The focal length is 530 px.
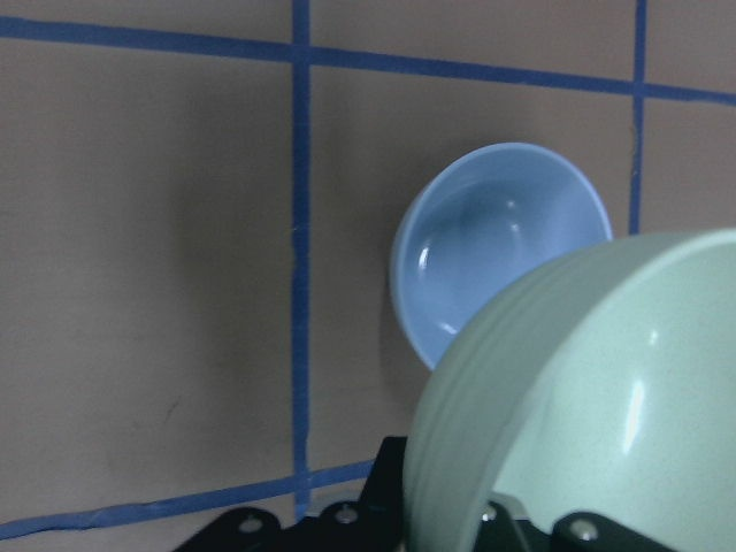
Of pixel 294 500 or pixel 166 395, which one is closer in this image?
pixel 166 395

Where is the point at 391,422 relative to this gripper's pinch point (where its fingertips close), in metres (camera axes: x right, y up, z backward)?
(0.000, -0.032, -0.169)

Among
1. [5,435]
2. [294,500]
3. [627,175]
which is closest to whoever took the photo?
[5,435]

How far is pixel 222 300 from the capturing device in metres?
0.289

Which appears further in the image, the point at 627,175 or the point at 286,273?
the point at 627,175

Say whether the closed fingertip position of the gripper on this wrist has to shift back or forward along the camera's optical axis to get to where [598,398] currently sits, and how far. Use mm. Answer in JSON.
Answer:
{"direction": "forward", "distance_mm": 33}

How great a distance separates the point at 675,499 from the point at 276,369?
7.85 inches

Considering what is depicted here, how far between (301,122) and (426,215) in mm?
86

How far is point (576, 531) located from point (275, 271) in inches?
8.73

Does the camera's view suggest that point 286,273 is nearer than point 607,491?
No

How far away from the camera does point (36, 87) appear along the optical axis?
0.827 ft

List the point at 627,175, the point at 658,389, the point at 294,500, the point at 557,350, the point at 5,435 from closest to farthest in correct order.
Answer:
the point at 557,350 < the point at 658,389 < the point at 5,435 < the point at 294,500 < the point at 627,175

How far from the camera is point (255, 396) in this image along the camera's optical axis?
0.300 meters

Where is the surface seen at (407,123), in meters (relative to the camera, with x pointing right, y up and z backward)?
(0.022, 0.092, -0.317)

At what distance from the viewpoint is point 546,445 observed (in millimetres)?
188

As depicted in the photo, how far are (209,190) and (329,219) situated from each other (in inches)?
2.63

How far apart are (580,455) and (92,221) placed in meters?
0.244

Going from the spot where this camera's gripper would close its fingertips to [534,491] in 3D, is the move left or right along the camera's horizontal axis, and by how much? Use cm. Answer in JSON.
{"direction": "right", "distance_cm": 4.4}

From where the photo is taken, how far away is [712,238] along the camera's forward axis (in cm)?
11.6

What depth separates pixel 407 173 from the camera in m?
0.319

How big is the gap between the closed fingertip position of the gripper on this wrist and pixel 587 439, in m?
0.075

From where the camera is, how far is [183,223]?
0.917 feet

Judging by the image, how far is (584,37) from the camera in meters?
0.356

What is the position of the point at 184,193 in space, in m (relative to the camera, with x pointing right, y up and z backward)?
(-0.097, 0.044, -0.279)

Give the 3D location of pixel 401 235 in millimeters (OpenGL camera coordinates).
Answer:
(16, 22, -270)

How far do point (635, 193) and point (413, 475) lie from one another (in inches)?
13.13

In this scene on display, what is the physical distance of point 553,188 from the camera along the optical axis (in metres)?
0.309
